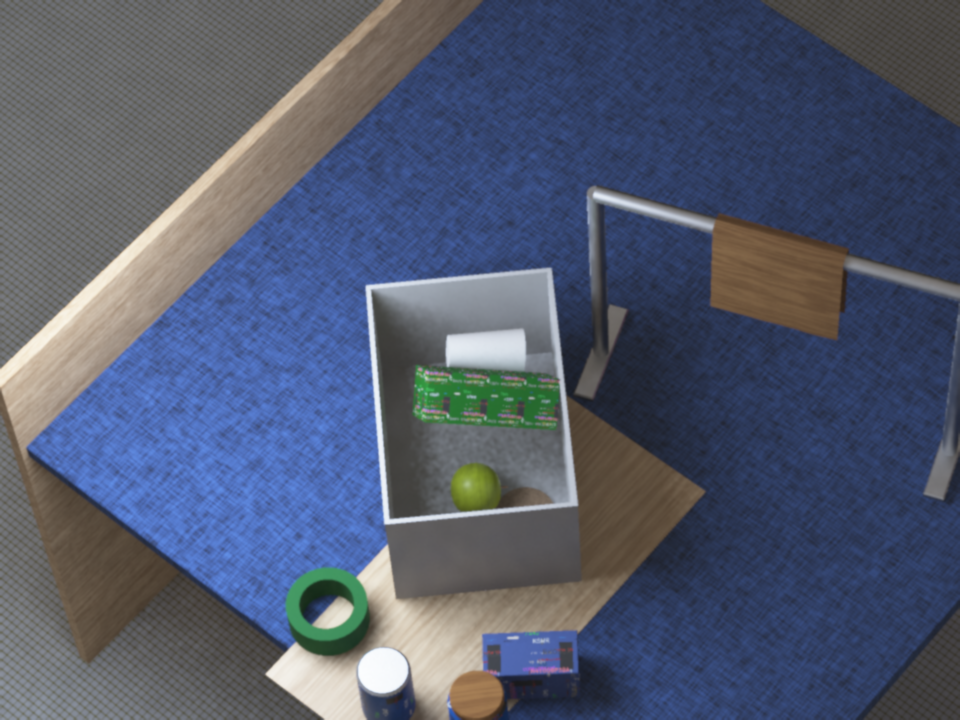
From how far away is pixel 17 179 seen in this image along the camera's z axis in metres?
6.21

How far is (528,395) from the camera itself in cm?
487.8

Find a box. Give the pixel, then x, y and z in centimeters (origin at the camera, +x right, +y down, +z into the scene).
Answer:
(486, 397), at (0.9, 5.1, 486.7)

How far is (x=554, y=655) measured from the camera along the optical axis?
4832 millimetres

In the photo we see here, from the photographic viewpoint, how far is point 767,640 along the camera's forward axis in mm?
4913

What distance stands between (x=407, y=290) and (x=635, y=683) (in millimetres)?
633

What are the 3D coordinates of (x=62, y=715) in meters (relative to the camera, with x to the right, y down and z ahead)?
(-0.663, 0.565, 5.670)

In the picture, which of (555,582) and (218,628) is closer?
(555,582)

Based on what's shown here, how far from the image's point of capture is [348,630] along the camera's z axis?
4896 millimetres

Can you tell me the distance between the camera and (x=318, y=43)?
6.33 m

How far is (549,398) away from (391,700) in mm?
467

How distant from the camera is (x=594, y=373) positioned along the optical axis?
5132mm

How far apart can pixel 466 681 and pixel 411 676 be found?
0.289ft

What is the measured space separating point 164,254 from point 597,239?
0.67 metres

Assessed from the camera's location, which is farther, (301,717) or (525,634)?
(301,717)

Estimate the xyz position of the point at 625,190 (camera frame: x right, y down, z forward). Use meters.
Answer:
(0.216, -0.252, 5.306)

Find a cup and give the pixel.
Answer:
(487, 350)

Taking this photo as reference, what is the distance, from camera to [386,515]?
4.79 meters
